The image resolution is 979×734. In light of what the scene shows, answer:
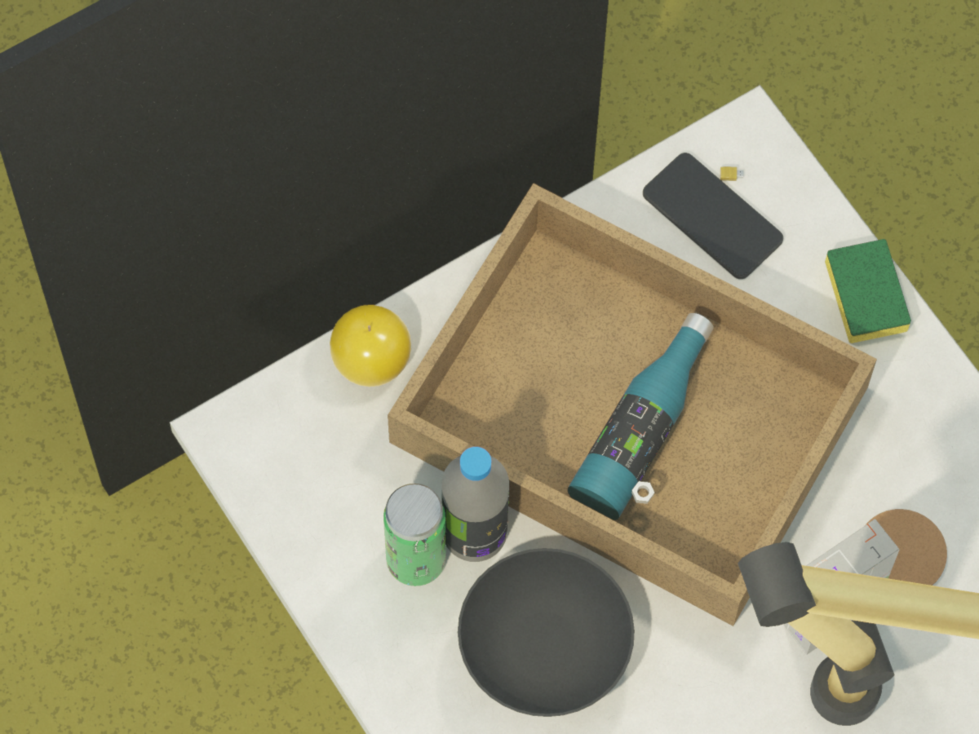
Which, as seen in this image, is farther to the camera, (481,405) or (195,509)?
(195,509)

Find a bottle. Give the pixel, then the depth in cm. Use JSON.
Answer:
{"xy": [639, 425], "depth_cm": 304.1}

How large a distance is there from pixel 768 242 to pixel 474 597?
0.514 m

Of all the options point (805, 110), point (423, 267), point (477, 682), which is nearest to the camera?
point (477, 682)

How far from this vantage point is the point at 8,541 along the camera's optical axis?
3.957 meters

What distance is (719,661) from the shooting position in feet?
9.872

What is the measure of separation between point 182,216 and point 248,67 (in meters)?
0.268

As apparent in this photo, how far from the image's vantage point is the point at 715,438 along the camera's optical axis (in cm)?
310.1

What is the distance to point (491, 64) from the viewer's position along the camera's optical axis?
3562mm

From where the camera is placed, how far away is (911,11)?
14.056 ft

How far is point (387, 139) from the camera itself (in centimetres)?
356.6

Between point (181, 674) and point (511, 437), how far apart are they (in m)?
0.949

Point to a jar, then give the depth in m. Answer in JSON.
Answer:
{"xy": [414, 534], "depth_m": 2.906}

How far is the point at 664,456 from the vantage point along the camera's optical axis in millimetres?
3093

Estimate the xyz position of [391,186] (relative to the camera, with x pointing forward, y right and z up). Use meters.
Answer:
(3.683, -0.120, 0.221)

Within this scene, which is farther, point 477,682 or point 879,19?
point 879,19

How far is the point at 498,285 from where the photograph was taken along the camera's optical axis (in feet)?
10.344

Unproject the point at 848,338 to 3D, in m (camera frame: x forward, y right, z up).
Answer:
(3.143, 0.375, 0.029)

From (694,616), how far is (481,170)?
945 millimetres
